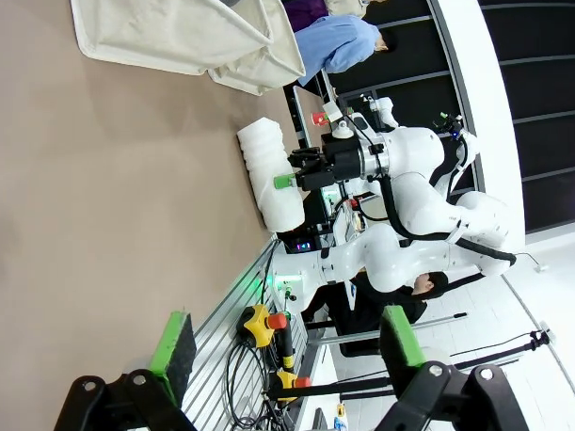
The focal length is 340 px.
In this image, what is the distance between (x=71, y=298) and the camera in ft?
0.737

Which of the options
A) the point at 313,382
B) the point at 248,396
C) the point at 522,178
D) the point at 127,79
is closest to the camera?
the point at 127,79

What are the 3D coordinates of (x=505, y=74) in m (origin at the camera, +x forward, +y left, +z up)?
(3.626, -2.908, 1.886)

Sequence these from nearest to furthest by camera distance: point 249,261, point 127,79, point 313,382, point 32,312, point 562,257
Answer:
point 32,312
point 127,79
point 249,261
point 313,382
point 562,257

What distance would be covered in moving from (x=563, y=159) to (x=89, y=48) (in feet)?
17.496

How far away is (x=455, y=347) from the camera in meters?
2.723

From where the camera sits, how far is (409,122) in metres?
4.341

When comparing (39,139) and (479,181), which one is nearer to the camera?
(39,139)

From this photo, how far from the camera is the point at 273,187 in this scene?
2.004ft

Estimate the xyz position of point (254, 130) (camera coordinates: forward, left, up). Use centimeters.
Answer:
(59.4, 5.8, 15.2)

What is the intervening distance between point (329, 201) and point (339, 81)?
2.949 metres

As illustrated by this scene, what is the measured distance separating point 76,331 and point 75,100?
0.675 feet

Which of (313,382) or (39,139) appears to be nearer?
(39,139)

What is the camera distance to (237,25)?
0.356 m

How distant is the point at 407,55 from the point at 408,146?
4293 mm

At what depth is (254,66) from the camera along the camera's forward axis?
0.565 meters

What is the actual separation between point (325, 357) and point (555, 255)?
3.990 m

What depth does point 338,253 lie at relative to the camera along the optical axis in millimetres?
995

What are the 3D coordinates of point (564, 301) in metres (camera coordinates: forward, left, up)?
(2.621, -2.871, -0.869)

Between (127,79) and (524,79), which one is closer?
(127,79)

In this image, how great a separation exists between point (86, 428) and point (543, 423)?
2703 mm

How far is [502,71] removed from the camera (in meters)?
3.630

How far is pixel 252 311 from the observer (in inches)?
31.10
